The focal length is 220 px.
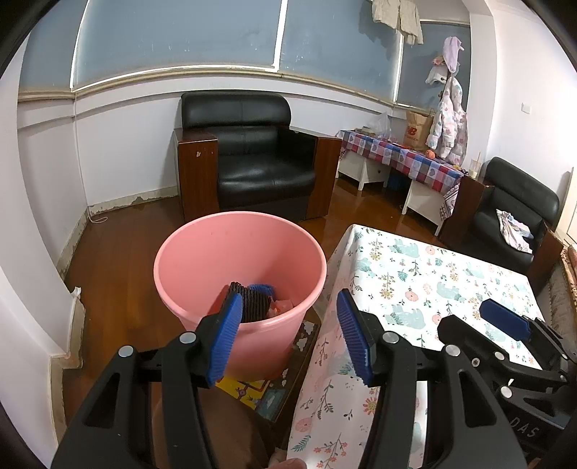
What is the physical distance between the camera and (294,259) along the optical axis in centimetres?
35.5

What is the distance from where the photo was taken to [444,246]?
1.344 meters

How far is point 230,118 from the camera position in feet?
4.207

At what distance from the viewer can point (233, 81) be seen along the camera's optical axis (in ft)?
4.181

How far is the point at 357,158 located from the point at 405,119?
0.930m

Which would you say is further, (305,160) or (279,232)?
(305,160)

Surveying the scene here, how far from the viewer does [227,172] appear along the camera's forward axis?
1048mm

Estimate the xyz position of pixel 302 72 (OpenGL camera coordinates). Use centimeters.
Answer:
(10.2, 138.2, -148.5)

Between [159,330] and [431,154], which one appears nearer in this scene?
[159,330]

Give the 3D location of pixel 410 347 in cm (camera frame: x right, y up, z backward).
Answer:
(4.7, -4.3, -7.0)

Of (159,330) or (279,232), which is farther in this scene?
(159,330)

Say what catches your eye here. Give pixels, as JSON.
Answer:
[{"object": "wall", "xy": [483, 108]}]

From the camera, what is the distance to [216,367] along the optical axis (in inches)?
2.80

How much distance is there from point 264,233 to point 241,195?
2.356ft

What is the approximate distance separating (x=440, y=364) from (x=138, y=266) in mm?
1160

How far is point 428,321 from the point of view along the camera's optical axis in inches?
9.97

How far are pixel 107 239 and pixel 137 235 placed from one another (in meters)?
0.231

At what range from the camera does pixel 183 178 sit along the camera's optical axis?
34.59 inches
